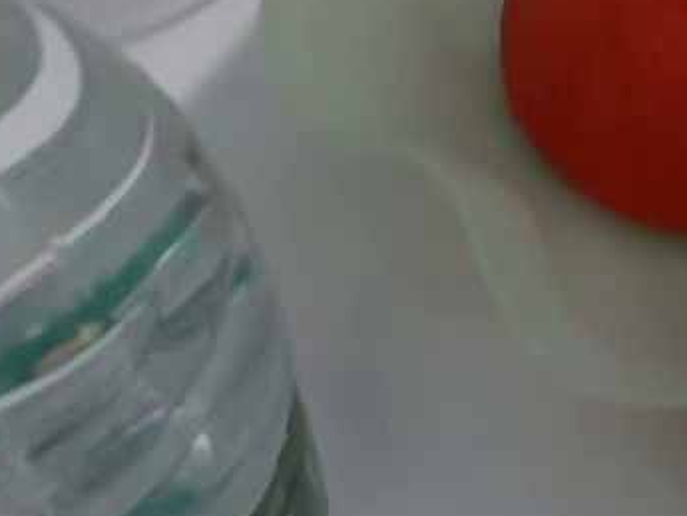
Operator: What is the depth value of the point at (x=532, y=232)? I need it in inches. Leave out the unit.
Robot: 9.8
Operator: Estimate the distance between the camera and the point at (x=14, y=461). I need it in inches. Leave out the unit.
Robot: 4.3
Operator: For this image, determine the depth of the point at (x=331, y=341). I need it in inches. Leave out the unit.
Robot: 9.6
